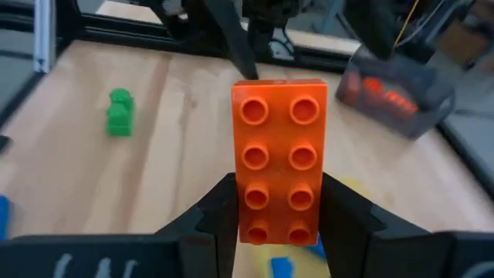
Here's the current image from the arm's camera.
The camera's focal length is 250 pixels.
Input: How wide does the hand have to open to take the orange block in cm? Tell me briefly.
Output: Around 3.1cm, I'd say.
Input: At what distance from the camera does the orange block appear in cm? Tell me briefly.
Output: Close to 8.9cm.
